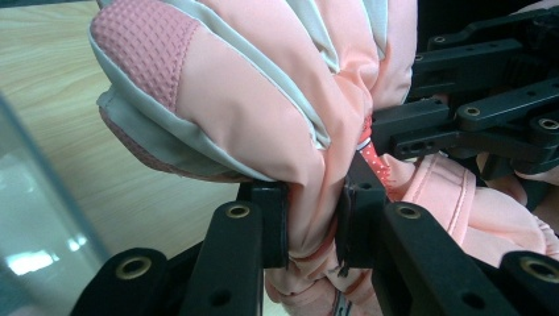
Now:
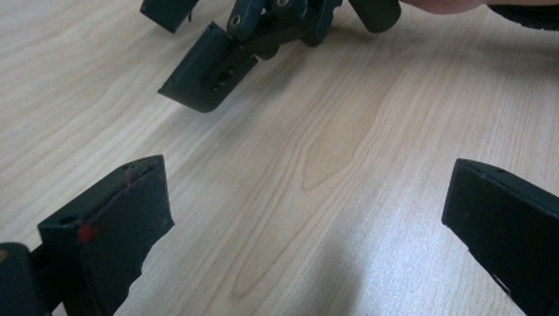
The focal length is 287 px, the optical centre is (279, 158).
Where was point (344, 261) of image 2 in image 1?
out of view
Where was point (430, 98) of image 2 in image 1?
hidden
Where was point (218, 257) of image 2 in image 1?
out of view
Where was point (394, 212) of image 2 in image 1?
out of view
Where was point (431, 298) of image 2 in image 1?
out of view
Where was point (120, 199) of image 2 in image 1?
on the gripper
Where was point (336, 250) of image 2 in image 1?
out of view
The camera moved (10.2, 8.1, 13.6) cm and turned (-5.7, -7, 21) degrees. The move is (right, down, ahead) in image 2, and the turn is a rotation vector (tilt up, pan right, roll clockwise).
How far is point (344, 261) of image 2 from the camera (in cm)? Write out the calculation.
Same point in image 1: out of view, so can't triangulate
Estimated depth ≈ 12.9 cm
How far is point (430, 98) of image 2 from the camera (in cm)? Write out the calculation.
Same point in image 1: hidden, so can't triangulate
Estimated depth ≈ 18.6 cm
